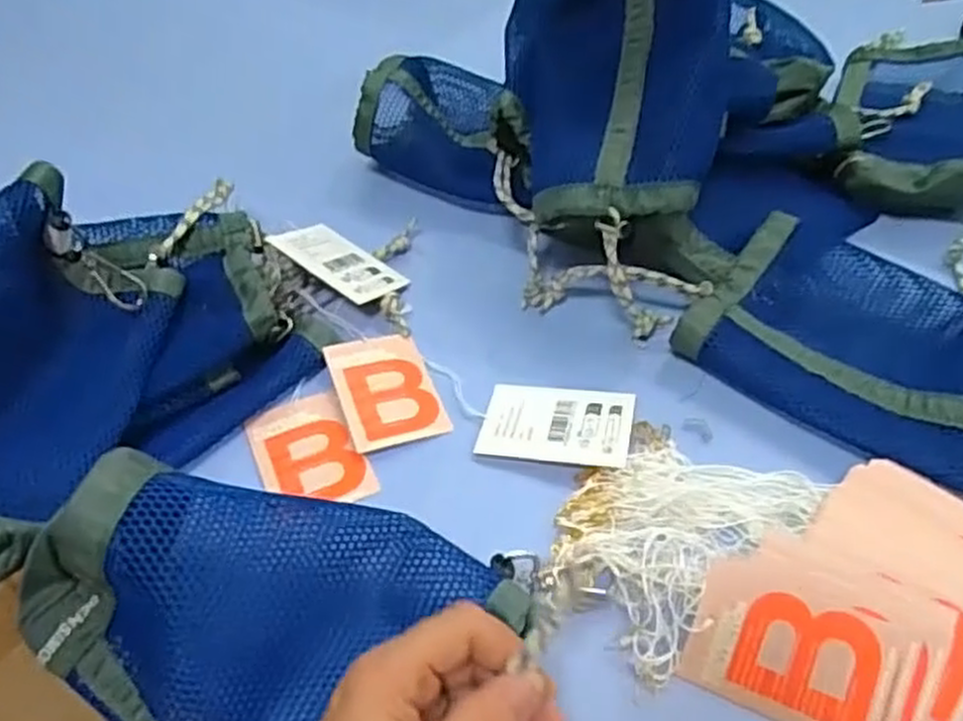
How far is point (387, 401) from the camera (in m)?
0.456
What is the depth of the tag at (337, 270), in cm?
51.5
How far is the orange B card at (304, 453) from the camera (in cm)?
43.1
